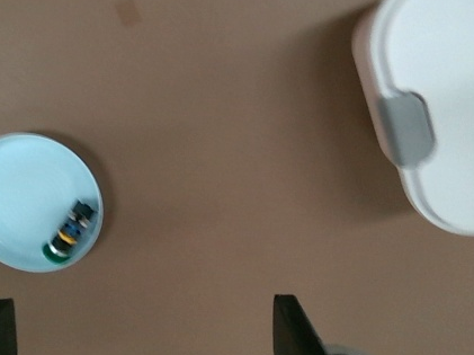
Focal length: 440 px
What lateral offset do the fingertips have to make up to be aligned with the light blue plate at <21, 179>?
187 mm left
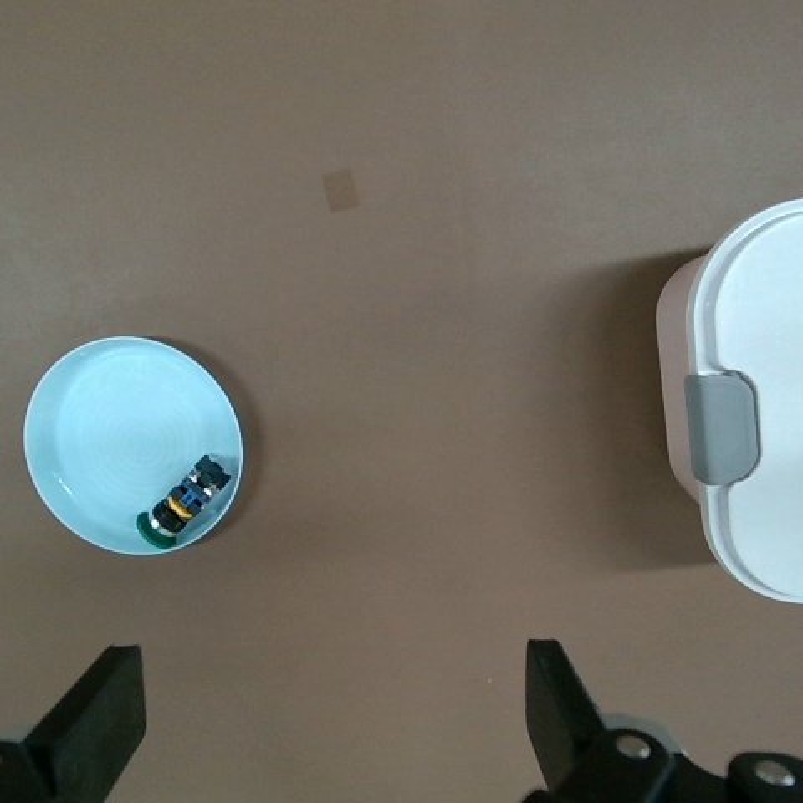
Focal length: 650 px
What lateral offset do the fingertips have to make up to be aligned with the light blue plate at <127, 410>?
201 mm left
